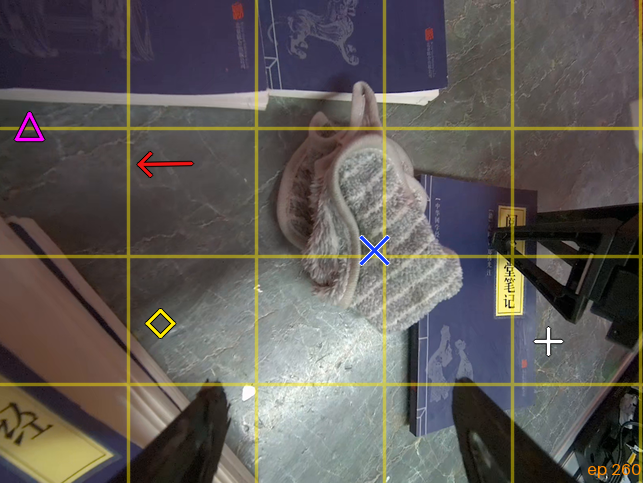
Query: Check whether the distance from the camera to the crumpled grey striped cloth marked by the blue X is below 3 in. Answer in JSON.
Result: {"value": false}
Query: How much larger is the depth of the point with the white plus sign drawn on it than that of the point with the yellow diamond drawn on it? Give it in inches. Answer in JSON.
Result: {"value_in": 4.2}
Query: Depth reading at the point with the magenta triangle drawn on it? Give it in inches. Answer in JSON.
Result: {"value_in": 5.5}
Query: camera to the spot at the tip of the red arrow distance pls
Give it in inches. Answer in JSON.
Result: {"value_in": 6.1}
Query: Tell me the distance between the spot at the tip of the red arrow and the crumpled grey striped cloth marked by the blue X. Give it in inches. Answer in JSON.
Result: {"value_in": 5.3}
